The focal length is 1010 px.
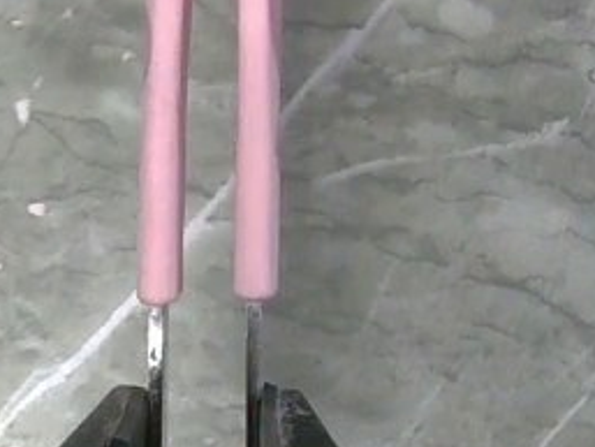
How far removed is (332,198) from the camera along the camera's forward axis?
0.183 m

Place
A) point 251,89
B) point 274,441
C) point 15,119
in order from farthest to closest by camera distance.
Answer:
point 15,119, point 251,89, point 274,441

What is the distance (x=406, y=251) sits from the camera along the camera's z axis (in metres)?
0.184

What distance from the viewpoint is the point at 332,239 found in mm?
183

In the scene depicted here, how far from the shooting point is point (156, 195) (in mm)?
156

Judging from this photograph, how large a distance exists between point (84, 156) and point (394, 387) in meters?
0.070

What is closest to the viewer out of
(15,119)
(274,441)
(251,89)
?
(274,441)

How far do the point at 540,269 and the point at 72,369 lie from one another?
0.087 metres

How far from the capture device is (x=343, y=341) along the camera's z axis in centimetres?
18.4

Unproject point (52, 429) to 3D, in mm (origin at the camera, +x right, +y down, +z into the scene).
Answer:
(-45, 38, 181)

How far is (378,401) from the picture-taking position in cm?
18.5

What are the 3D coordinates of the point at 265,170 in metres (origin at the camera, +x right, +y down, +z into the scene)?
(-0.005, -0.008, 0.158)

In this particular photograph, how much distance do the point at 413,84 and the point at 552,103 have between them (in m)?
0.025

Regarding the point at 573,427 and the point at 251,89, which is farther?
the point at 573,427

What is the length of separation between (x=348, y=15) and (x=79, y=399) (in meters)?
0.085

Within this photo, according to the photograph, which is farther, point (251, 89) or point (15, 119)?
point (15, 119)

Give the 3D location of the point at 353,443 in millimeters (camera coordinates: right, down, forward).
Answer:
(10, 41, 185)

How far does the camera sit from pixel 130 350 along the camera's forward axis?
182mm

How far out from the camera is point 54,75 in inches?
7.06

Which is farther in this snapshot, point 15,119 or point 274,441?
point 15,119

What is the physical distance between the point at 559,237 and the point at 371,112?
0.041 metres

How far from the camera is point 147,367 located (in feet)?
0.596
